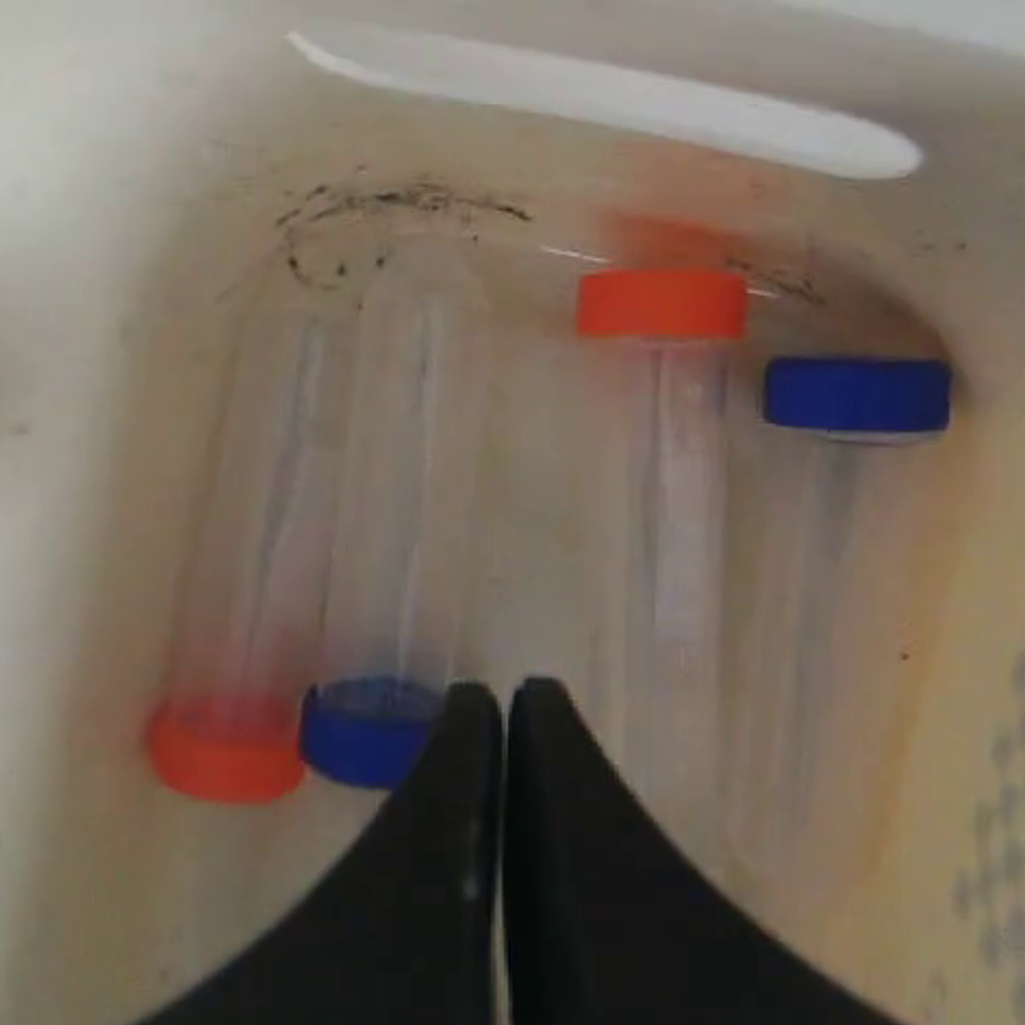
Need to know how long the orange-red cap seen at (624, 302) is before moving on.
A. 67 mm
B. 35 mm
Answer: B
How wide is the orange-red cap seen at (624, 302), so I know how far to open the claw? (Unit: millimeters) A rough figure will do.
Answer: 14 mm
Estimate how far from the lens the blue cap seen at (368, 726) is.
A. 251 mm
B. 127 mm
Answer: A
